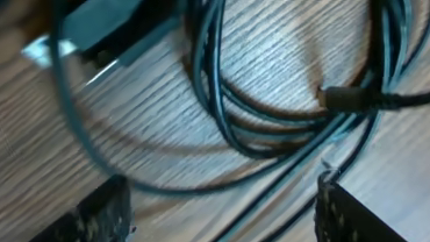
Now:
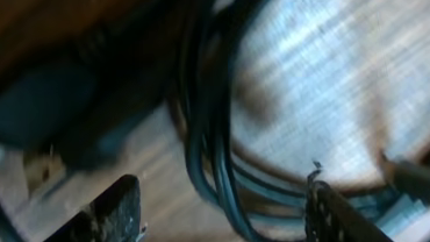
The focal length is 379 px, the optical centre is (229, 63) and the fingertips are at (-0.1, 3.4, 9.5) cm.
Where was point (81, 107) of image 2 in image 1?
[129, 18]
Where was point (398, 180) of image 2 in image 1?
[328, 103]
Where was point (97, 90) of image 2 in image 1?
[138, 7]
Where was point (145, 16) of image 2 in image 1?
out of view
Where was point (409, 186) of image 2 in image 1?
[334, 103]
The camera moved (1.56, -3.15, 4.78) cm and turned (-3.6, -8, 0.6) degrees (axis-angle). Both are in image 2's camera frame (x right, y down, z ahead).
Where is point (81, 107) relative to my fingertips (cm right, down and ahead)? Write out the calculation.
Same point in image 1: (129, 18)
Lens distortion: small
Corrected for the turn = (129, 18) rotated by (3.6, 8, -0.6) degrees = (183, -4)
Parallax in y = -4 - 107 = -111 px
Pixels from centre = -4 - 63 = -67 px
Depth = (focal length · move down - pixels from centre · move ahead) / parallax = (379 · (-3.15) - (-67) · 4.78) / (-111) = (-1193.85 - (-320.26)) / (-111) = -873.59 / (-111) = 7.9 cm
Right of the camera = (x - centre x) · depth / focal length = (81 - 229) · 7.9 / 379 = -3.1 cm
Down from the camera = (y - centre y) · depth / focal length = (107 - 63) · 7.9 / 379 = 0.9 cm
Offset = (right, down, depth) - fingertips = (-3.1, 0.9, 7.9) - (-0.1, 3.4, 9.5) = (-3.0, -2.5, -1.6) cm
Would the fingertips close on that exact spot? no
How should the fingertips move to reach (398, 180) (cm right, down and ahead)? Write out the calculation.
Same point in image 1: (328, 103)
Lens distortion: small
Corrected for the turn = (328, 103) rotated by (3.6, 8, -0.6) degrees = (387, 79)
Parallax in y = 79 - 180 = -101 px
Pixels from centre = 79 - 63 = 16 px
Depth = (focal length · move down - pixels from centre · move ahead) / parallax = (379 · (-3.15) - 16 · 4.78) / (-101) = (-1193.85 - 76.48) / (-101) = -1270.33 / (-101) = 12.6 cm
Right of the camera = (x - centre x) · depth / focal length = (398 - 229) · 12.6 / 379 = 5.6 cm
Down from the camera = (y - centre y) · depth / focal length = (180 - 63) · 12.6 / 379 = 3.9 cm
Offset = (right, down, depth) - fingertips = (5.6, 3.9, 12.6) - (-0.1, 3.4, 9.5) = (5.7, 0.5, 3.1) cm
Would the fingertips close on that exact spot? no
